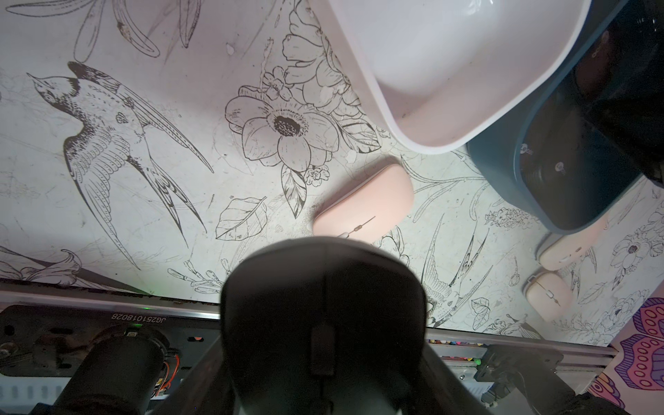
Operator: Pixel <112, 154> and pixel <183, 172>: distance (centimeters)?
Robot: Around 5.0 cm.
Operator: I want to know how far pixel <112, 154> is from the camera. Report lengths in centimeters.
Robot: About 18.1 cm.
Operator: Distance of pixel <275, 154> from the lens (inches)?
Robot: Around 8.2 in.
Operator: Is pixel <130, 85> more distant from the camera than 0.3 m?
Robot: No.
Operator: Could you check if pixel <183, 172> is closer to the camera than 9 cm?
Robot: No.
